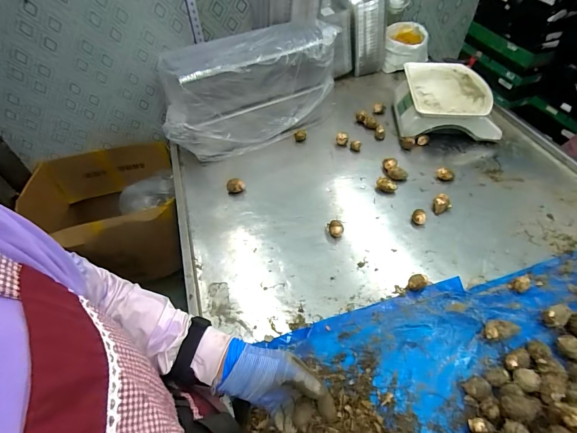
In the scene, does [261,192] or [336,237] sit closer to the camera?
[336,237]

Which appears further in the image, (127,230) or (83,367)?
(127,230)

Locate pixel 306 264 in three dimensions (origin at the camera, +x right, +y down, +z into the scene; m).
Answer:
(0.040, 0.111, 0.757)

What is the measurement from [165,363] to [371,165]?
2.455 ft

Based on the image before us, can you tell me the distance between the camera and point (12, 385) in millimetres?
195

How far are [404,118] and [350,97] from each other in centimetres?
24.9

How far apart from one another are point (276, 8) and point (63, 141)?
101.6cm

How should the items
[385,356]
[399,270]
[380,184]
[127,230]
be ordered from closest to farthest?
[385,356]
[399,270]
[380,184]
[127,230]

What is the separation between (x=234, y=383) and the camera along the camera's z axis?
0.418 meters

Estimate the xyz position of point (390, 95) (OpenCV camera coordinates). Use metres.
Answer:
(0.379, -0.446, 1.223)

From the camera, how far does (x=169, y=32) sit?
3.979ft

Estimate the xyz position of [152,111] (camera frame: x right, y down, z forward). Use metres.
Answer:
(-0.586, -0.449, 1.421)

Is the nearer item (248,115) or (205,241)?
(205,241)

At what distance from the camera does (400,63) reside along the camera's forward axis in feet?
4.031

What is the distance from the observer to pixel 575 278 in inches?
27.83

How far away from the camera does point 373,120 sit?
3.435ft

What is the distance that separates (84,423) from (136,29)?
1.335m

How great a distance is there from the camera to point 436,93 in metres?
0.960

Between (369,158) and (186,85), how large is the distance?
21.15 inches

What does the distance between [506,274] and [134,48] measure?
54.31 inches

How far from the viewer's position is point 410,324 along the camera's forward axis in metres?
0.662

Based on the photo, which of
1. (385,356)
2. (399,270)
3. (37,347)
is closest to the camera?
(37,347)

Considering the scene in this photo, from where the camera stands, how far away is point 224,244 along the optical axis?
797 mm
